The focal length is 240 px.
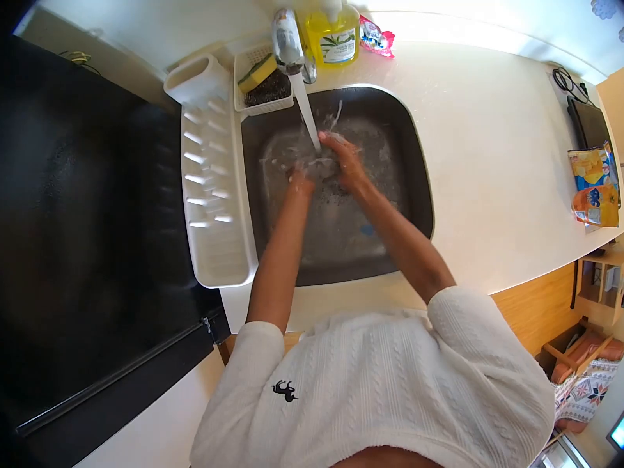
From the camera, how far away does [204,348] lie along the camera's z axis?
1.399ft

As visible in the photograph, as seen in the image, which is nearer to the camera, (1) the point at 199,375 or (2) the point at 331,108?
(1) the point at 199,375

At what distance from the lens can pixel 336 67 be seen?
40.5cm

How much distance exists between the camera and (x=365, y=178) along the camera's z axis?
0.409 meters

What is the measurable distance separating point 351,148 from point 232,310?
1.336 feet

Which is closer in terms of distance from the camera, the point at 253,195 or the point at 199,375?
the point at 199,375

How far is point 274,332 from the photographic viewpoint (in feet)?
0.957

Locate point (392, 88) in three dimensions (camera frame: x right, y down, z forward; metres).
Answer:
(0.160, -0.293, 0.397)

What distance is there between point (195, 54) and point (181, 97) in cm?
10.0

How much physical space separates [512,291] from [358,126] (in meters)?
1.200

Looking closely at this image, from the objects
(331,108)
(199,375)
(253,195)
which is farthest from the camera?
(253,195)

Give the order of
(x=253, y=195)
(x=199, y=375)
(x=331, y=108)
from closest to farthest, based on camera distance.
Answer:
(x=199, y=375) → (x=331, y=108) → (x=253, y=195)

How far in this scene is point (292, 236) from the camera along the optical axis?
406 millimetres

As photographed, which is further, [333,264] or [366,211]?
[333,264]

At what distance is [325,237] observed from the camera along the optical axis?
2.116 ft

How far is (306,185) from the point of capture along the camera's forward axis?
45.7cm

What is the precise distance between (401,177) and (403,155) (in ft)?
0.192

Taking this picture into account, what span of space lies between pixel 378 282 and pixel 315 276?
0.282 m

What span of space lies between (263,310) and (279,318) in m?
0.026

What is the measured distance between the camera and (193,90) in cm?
39.2

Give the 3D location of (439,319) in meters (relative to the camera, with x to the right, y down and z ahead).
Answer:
(0.156, 0.106, 0.252)

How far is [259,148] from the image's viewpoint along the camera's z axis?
1.961ft

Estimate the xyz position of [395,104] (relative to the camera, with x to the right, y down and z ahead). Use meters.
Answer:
(0.197, -0.310, 0.488)
